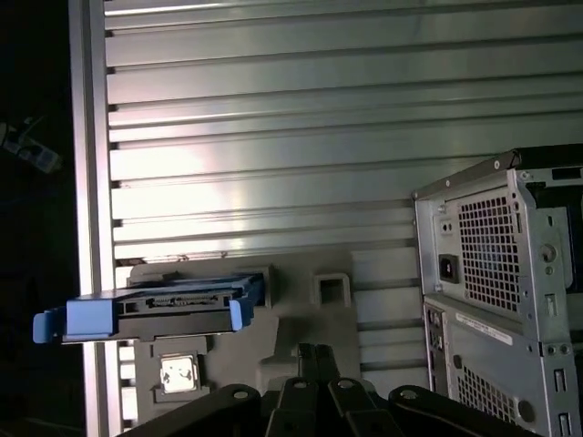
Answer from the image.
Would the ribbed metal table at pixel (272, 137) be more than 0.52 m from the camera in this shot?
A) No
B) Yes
A
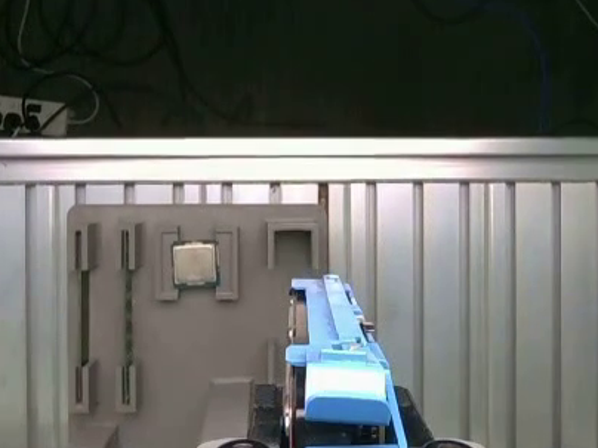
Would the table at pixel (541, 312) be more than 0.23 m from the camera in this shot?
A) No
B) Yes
B
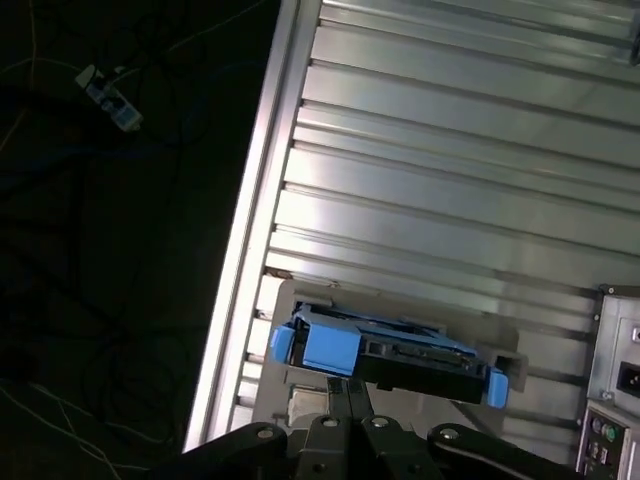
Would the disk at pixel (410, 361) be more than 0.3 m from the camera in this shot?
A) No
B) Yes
A
